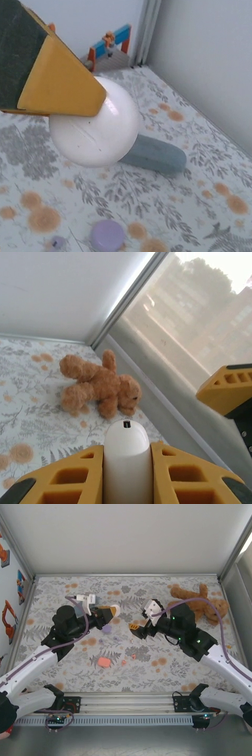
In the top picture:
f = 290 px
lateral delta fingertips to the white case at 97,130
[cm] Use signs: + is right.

-1.9

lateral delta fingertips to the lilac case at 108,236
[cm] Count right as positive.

-3.6

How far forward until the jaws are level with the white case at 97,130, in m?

0.069

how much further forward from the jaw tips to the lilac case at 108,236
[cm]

24.6

